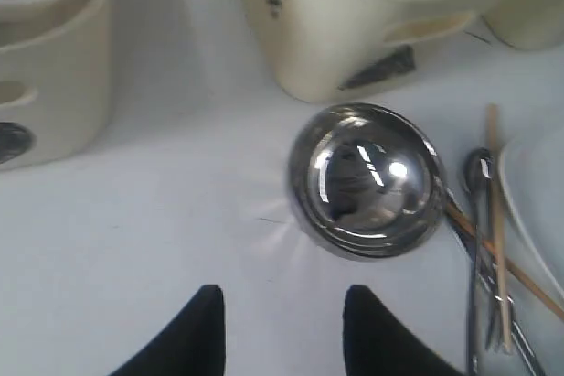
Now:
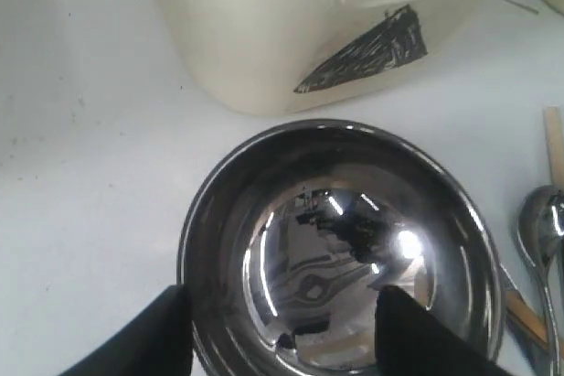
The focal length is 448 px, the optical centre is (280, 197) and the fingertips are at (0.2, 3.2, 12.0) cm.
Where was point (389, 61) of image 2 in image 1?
[393, 73]
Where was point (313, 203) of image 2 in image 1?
[350, 148]
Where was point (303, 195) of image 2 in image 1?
[345, 143]
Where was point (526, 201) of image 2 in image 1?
[469, 157]
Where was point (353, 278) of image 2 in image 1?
[368, 187]
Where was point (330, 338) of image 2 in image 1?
[357, 215]
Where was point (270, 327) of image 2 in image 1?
[327, 209]
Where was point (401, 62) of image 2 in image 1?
[400, 73]
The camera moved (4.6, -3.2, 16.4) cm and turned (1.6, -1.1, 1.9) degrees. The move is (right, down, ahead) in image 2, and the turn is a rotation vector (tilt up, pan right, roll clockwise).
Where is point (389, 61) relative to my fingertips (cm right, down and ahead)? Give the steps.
Match in image 1: (393, 73)
Lens distortion: small
With the camera's turn undone = (393, 73) rotated by (-1.6, 1.1, -1.9) degrees = (397, 82)
Disparity in y = 82 - 61 = 21 px
Pixels from centre = 82 - 197 = -115 px
Depth = (focal length * move down - pixels from centre * move ahead) / disparity = (448 * (-3.2) - (-115) * 16.4) / 21 = (-1433.6 - (-1886)) / 21 = 452.4 / 21 = 21.5 cm
Right of the camera = (x - centre x) * depth / focal length = (389 - 280) * 21.5 / 448 = 5.2 cm
Down from the camera = (y - centre y) * depth / focal length = (61 - 197) * 21.5 / 448 = -6.5 cm
From the fingertips = (right, down, depth) - fingertips = (5.2, -6.5, 21.5) - (0.2, 3.2, 12.0) = (5.0, -9.7, 9.5) cm
Between the fingers? no
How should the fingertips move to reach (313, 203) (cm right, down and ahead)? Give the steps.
Match in image 1: (350, 148)
Lens distortion: small
With the camera's turn undone = (350, 148) rotated by (-1.6, 1.1, -1.9) degrees = (357, 158)
Disparity in y = 158 - 203 = -45 px
Pixels from centre = 158 - 197 = -39 px
Depth = (focal length * move down - pixels from centre * move ahead) / disparity = (448 * (-3.2) - (-39) * 16.4) / (-45) = (-1433.6 - (-639.6)) / (-45) = -794 / (-45) = 17.6 cm
Right of the camera = (x - centre x) * depth / focal length = (313 - 280) * 17.6 / 448 = 1.3 cm
Down from the camera = (y - centre y) * depth / focal length = (203 - 197) * 17.6 / 448 = 0.2 cm
From the fingertips = (right, down, depth) - fingertips = (1.3, 0.2, 17.6) - (0.2, 3.2, 12.0) = (1.1, -3.0, 5.6) cm
Between the fingers? no
